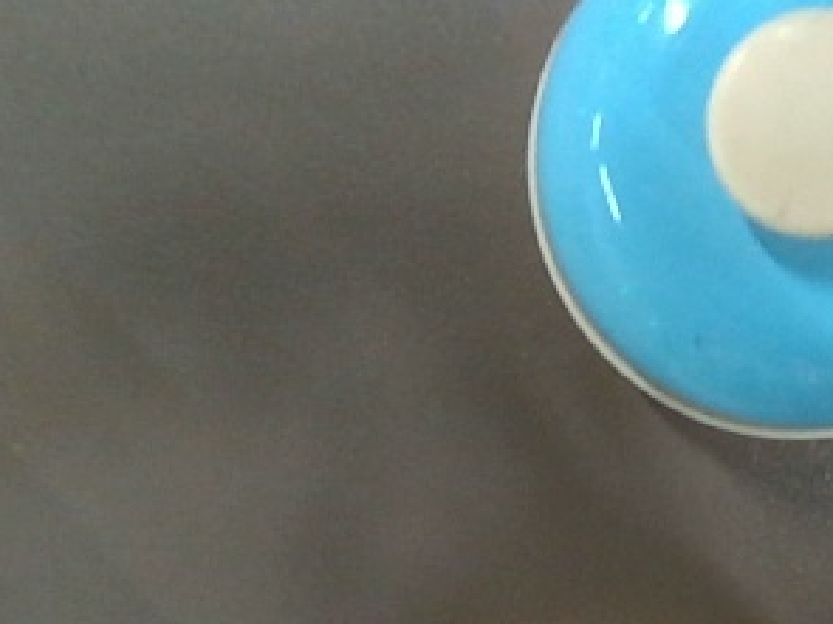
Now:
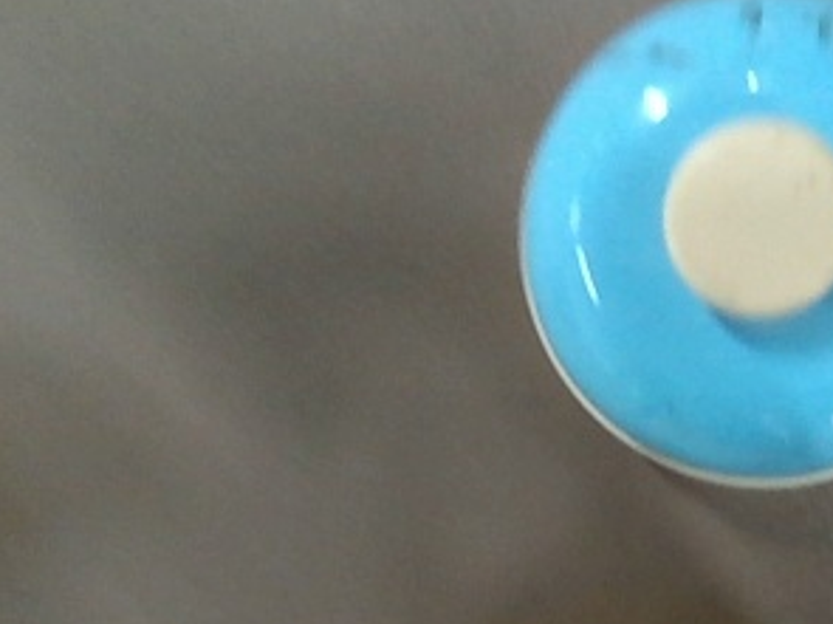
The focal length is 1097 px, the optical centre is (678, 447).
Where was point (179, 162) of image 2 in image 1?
[143, 52]
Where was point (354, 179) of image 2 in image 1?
[341, 80]
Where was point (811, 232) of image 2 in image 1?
out of view
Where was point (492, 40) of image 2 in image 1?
out of view
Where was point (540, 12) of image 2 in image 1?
out of view
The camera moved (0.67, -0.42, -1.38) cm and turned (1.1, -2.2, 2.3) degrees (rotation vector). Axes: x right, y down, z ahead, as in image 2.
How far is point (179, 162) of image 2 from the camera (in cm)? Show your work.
In image 1: (143, 52)
Lens distortion: small
Corrected for the turn = (143, 52) rotated by (-1.1, 2.2, -2.3) degrees = (183, 103)
Parallax in y = 103 - 162 = -59 px
Pixels from centre = 103 - 447 = -344 px
Depth = (focal length * move down - pixels from centre * move ahead) / parallax = (1097 * (-0.42) - (-344) * (-1.38)) / (-59) = (-460.74 - 474.72) / (-59) = -935.46 / (-59) = 15.9 cm
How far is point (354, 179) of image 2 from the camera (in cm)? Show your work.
In image 1: (341, 80)
Lens distortion: small
Corrected for the turn = (341, 80) rotated by (-1.1, 2.2, -2.3) degrees = (375, 120)
Parallax in y = 120 - 179 = -59 px
Pixels from centre = 120 - 447 = -327 px
Depth = (focal length * move down - pixels from centre * move ahead) / parallax = (1097 * (-0.42) - (-327) * (-1.38)) / (-59) = (-460.74 - 451.26) / (-59) = -912 / (-59) = 15.5 cm
